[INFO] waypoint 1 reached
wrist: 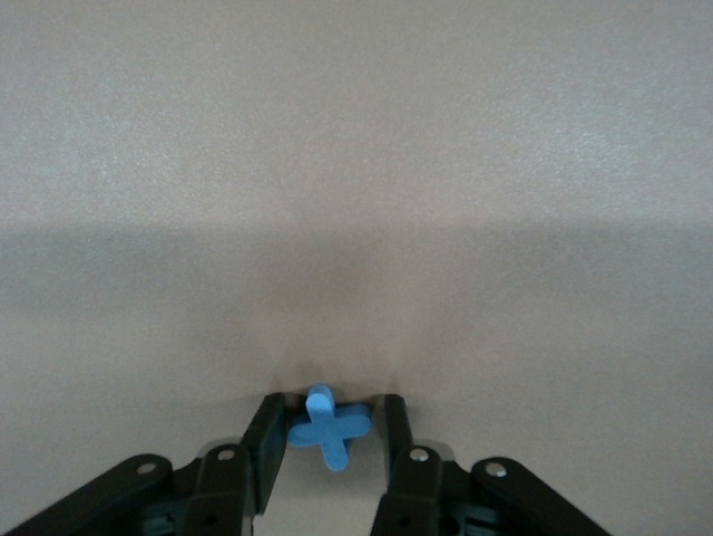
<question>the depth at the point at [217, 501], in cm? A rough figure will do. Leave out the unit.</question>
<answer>9</answer>
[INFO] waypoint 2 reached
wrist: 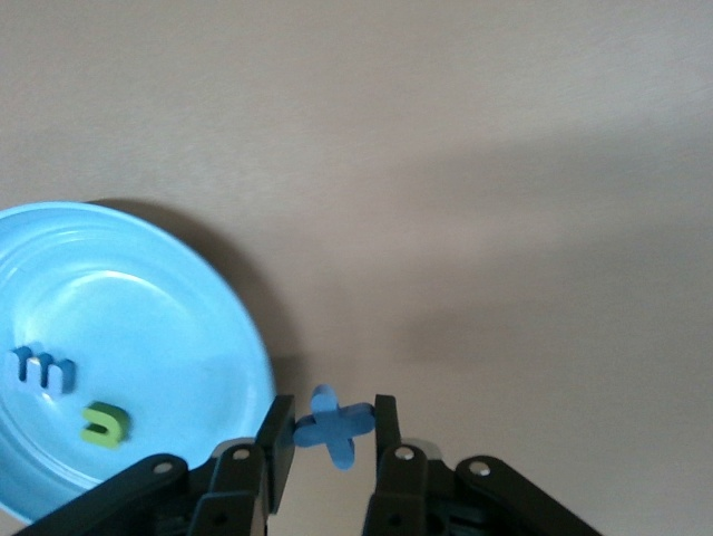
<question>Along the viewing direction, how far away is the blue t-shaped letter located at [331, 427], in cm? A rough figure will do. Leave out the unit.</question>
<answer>15</answer>
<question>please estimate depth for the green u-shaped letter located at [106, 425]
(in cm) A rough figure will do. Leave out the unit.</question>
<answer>25</answer>
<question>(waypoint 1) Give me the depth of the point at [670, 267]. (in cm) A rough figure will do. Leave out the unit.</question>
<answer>15</answer>
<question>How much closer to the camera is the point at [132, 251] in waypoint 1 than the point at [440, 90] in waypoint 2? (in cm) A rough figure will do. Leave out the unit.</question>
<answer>6</answer>
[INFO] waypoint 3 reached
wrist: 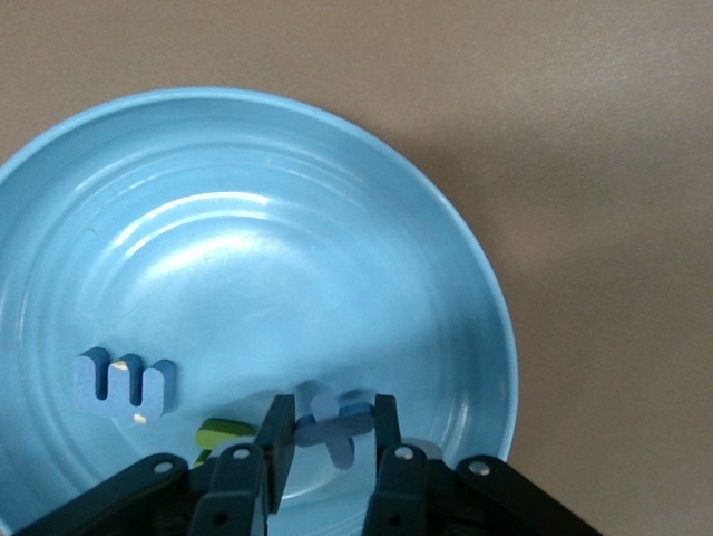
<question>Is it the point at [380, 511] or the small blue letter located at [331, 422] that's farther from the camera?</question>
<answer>small blue letter located at [331, 422]</answer>
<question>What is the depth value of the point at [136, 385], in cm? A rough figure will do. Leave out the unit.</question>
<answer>17</answer>
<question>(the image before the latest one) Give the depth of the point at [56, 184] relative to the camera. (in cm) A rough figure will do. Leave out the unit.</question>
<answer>23</answer>
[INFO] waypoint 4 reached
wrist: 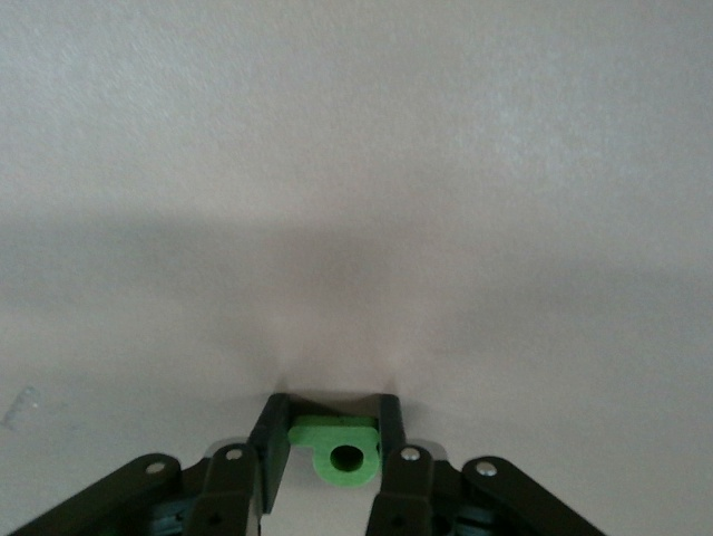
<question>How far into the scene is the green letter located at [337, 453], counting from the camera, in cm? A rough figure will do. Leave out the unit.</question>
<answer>15</answer>
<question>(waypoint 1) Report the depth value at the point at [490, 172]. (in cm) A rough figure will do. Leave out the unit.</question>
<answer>14</answer>
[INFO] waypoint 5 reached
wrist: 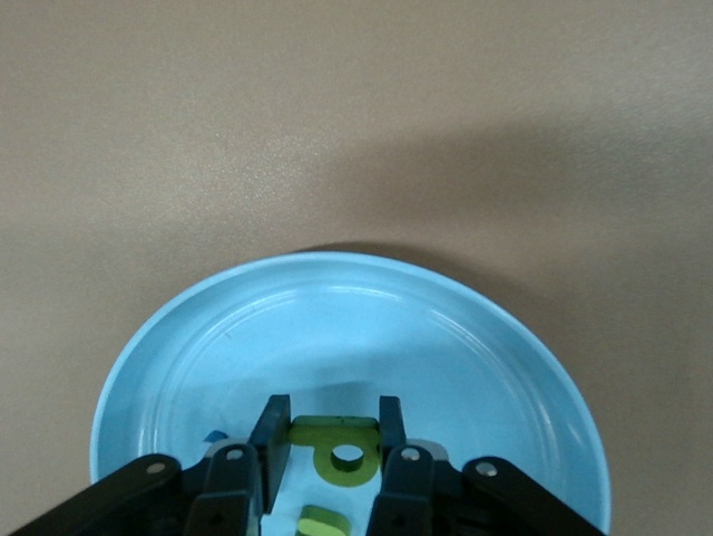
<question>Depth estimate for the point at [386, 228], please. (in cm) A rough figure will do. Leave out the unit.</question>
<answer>17</answer>
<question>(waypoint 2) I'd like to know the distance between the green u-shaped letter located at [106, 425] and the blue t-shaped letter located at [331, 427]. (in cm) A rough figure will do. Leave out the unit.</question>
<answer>17</answer>
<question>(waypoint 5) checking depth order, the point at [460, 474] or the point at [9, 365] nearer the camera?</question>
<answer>point at [460, 474]</answer>
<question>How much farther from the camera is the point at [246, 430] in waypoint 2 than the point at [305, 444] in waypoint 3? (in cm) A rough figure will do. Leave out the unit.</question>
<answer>9</answer>
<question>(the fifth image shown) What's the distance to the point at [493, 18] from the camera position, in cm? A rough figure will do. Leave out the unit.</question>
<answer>15</answer>
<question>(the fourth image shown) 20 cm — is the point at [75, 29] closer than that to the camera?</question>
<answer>Yes</answer>
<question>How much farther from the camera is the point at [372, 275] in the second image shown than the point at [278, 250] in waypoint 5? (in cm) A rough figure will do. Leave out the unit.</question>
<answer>5</answer>
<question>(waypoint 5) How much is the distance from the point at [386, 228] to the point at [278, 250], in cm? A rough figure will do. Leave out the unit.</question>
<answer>4</answer>
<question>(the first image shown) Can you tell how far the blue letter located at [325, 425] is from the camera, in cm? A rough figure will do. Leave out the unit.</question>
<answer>15</answer>
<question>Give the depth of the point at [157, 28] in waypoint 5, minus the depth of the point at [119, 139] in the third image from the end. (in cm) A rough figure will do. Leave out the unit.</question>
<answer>2</answer>
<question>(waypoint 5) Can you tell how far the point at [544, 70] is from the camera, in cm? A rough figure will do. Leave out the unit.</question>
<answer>15</answer>
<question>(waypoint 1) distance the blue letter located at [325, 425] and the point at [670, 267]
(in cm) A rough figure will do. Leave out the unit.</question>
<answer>13</answer>
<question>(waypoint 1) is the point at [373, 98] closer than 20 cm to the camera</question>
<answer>Yes</answer>
